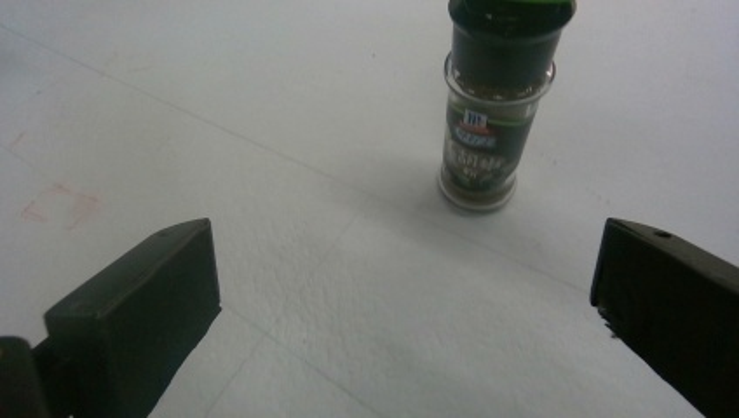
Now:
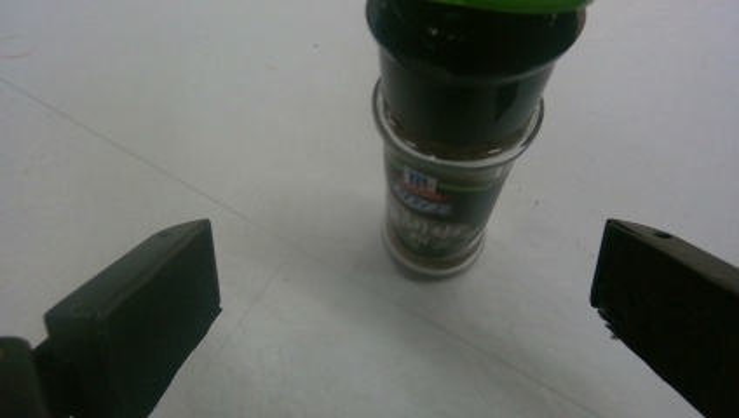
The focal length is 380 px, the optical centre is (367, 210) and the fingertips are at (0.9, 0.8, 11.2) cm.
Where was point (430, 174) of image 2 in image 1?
[482, 112]
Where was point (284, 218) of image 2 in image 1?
[361, 176]
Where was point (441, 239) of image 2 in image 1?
[486, 171]
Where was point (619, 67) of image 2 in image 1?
[619, 65]
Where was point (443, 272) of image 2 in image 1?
[485, 207]
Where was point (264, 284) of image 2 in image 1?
[349, 220]
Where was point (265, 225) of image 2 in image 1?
[346, 181]
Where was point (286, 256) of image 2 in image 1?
[365, 202]
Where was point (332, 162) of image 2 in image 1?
[394, 137]
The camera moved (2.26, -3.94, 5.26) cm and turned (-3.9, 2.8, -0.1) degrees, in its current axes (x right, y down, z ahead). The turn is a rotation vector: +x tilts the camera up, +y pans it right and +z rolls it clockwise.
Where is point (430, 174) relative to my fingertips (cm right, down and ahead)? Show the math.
In image 1: (482, 112)
Lens distortion: small
With the camera's turn undone = (482, 112) rotated by (3.9, -2.8, 0.1) degrees = (464, 86)
Parallax in y = 86 - 174 = -88 px
Pixels from centre = 86 - 210 = -124 px
Depth = (focal length * move down - pixels from centre * move ahead) / parallax = (380 * (-3.94) - (-124) * 5.26) / (-88) = (-1497.2 - (-652.24)) / (-88) = -844.96 / (-88) = 9.6 cm
Right of the camera = (x - centre x) * depth / focal length = (430 - 367) * 9.6 / 380 = 1.6 cm
Down from the camera = (y - centre y) * depth / focal length = (174 - 210) * 9.6 / 380 = -0.9 cm
From the fingertips = (right, down, depth) - fingertips = (1.6, -0.9, 9.6) - (0.9, 0.8, 11.2) = (0.7, -1.7, -1.6) cm
Is that point where the fingertips would close? no
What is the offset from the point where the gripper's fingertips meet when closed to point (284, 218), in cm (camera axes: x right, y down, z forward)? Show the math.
In image 1: (361, 176)
Lens distortion: small
With the camera's turn undone = (361, 176) rotated by (3.9, -2.8, 0.1) degrees = (342, 150)
Parallax in y = 150 - 218 = -68 px
Pixels from centre = 150 - 210 = -60 px
Depth = (focal length * move down - pixels from centre * move ahead) / parallax = (380 * (-3.94) - (-60) * 5.26) / (-68) = (-1497.2 - (-315.6)) / (-68) = -1181.6 / (-68) = 17.4 cm
Right of the camera = (x - centre x) * depth / focal length = (284 - 367) * 17.4 / 380 = -3.8 cm
Down from the camera = (y - centre y) * depth / focal length = (218 - 210) * 17.4 / 380 = 0.4 cm
From the fingertips = (right, down, depth) - fingertips = (-3.8, 0.4, 17.4) - (0.9, 0.8, 11.2) = (-4.7, -0.4, 6.2) cm
Is that point where the fingertips would close? no
